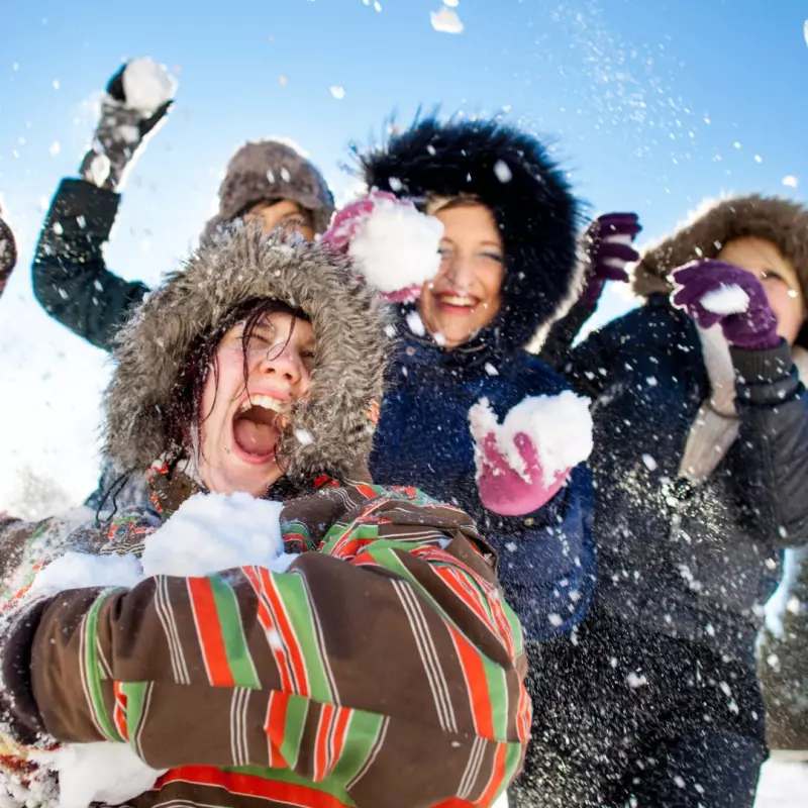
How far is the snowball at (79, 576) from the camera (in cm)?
56.8
